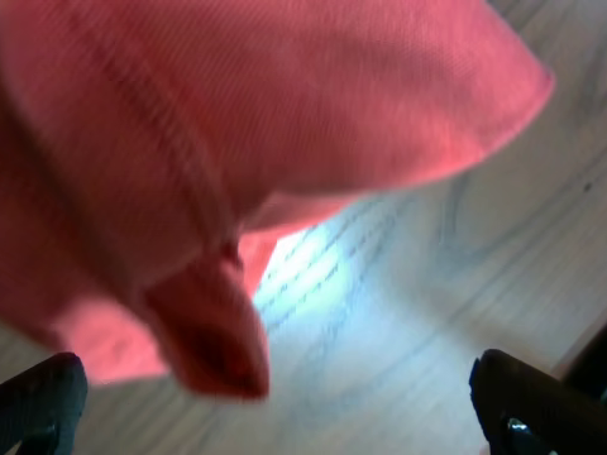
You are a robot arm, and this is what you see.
At what distance from the camera does point <378, 417> appear (centimetres)? Digits only.
21
Give the 3D distance separating point <478, 181> and point <378, 417>. [centimetres] Digits only.
12
Find the depth of point <448, 200>. [centimetres] Digits only.
18
how far away is point <405, 297> from the camera in this shot
[centimetres] Digits only.
19
Distance, point <549, 230> to point <405, 297> (centimetres)? Digits only.
9
Measure the straight-line distance from point <448, 200> to point <462, 285>. [centimetres] Digits only.
5
nearer the camera? point <478, 181> or point <549, 230>
point <478, 181>
